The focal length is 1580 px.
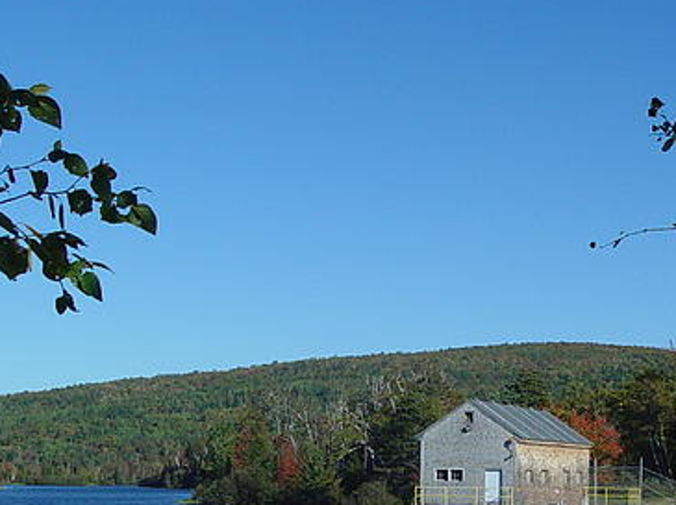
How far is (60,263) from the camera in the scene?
12.9ft

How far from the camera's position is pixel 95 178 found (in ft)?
12.8

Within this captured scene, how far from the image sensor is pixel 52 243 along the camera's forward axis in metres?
3.93

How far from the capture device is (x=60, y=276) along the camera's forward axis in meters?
3.91
